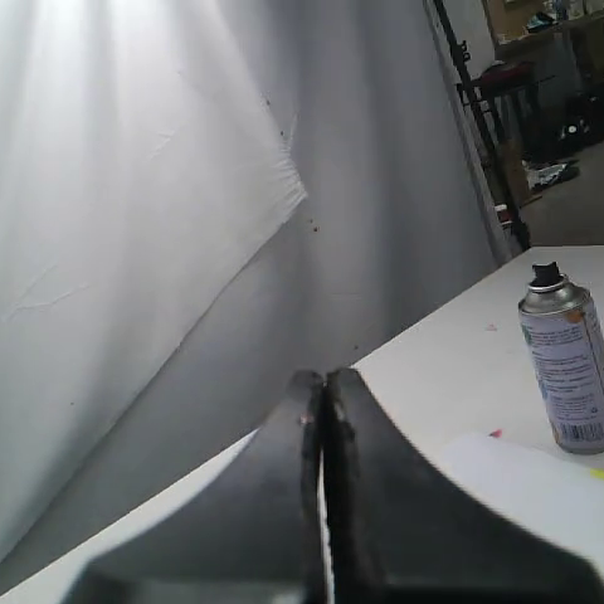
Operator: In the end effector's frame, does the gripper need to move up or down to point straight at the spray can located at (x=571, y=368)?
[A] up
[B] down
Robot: [B] down
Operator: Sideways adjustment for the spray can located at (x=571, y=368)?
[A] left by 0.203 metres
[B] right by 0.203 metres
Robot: [B] right by 0.203 metres
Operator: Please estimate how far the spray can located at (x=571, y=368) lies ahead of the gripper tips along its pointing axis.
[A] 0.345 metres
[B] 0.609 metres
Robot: [A] 0.345 metres
